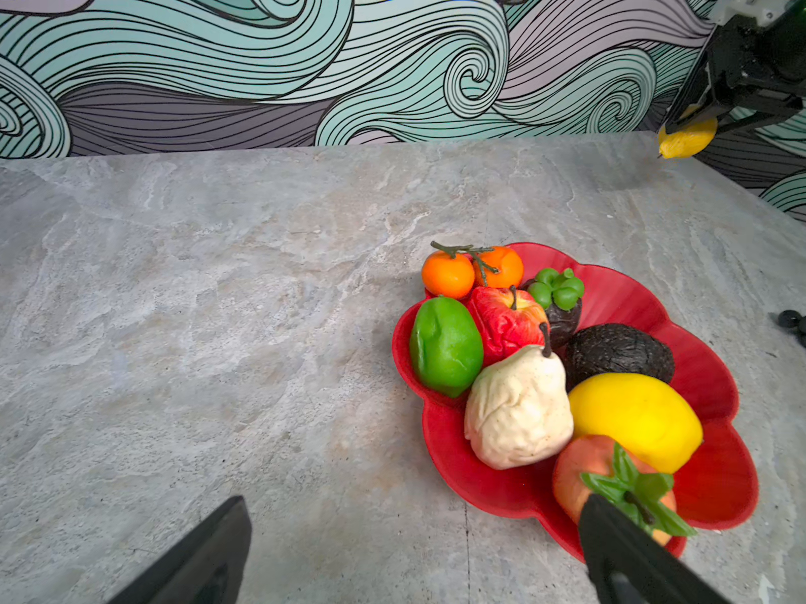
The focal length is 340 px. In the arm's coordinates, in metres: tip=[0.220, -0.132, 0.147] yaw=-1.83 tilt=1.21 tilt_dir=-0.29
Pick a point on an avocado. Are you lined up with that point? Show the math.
Avocado: pixel (609, 347)
Spot straight below the gripper: (389, 584)
Error right in the image ≈ 0.163 m
Error up in the image ≈ 0.131 m
Image right, in the arm's axes = (cos(yaw), sin(yaw)) = (cos(-1.83), sin(-1.83)) = (-0.256, -0.967)
Image up, in the arm's axes = (-sin(yaw), cos(yaw)) = (0.967, -0.256)
Move = error right * image right + error up * image up = 0.163 * (-0.256, -0.967) + 0.131 * (0.967, -0.256) = (0.085, -0.191) m
Goal = tip + move = (0.220, -0.132) + (0.085, -0.191) = (0.305, -0.323) m
Distance to move = sqrt(0.085^2 + (-0.191)^2) = 0.209 m
Lined up (within 0.02 m)? 0.209 >= 0.02, so no
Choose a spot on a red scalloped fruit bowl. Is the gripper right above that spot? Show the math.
Red scalloped fruit bowl: pixel (717, 485)
Spot straight below the gripper: (389, 584)
Error right in the image ≈ 0.203 m
Error up in the image ≈ 0.041 m
Image right, in the arm's axes = (cos(yaw), sin(yaw)) = (cos(-1.83), sin(-1.83)) = (-0.256, -0.967)
Image up, in the arm's axes = (-sin(yaw), cos(yaw)) = (0.967, -0.256)
Move = error right * image right + error up * image up = 0.203 * (-0.256, -0.967) + 0.041 * (0.967, -0.256) = (-0.012, -0.207) m
Goal = tip + move = (0.220, -0.132) + (-0.012, -0.207) = (0.208, -0.339) m
Distance to move = sqrt((-0.012)^2 + (-0.207)^2) = 0.207 m
Lined up (within 0.02 m)? 0.207 >= 0.02, so no
